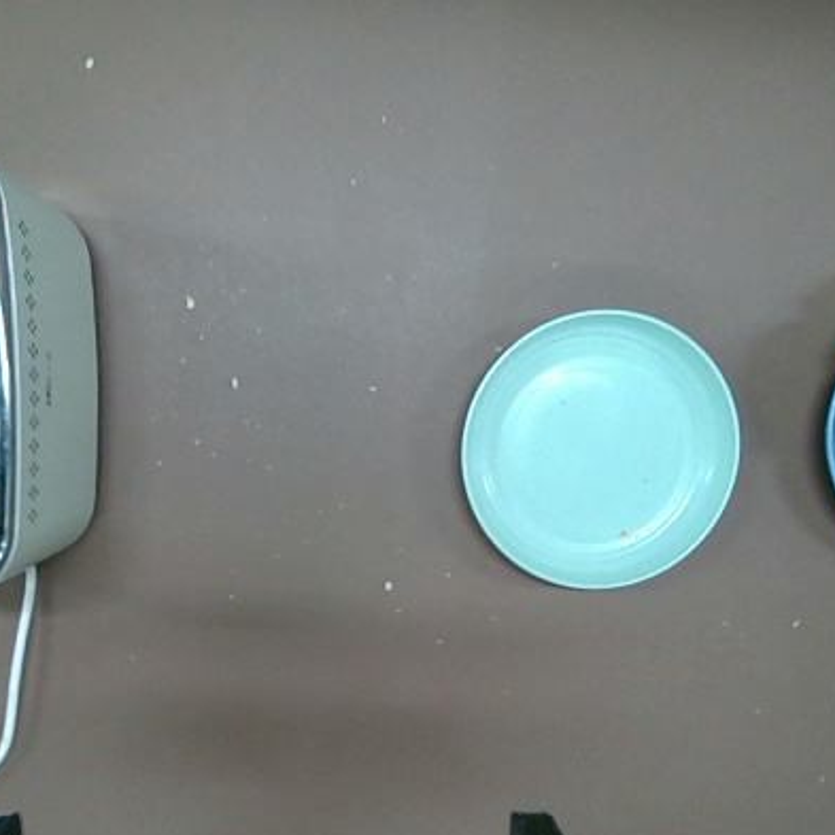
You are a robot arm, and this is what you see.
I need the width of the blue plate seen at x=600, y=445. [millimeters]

199 mm

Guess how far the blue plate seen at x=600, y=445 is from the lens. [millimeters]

600 mm

